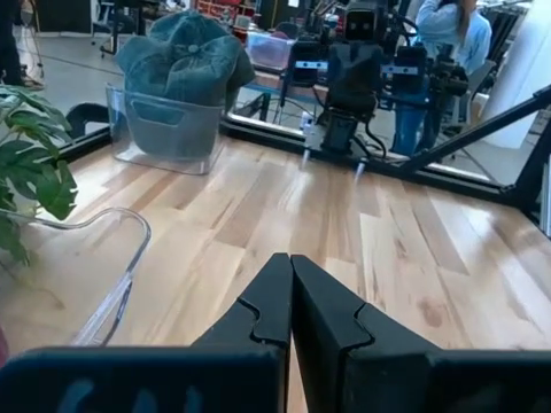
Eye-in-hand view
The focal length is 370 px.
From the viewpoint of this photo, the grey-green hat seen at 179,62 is 60 centimeters away.
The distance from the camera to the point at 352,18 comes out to 53 centimeters.
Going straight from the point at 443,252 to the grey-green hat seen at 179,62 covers 49 centimeters.
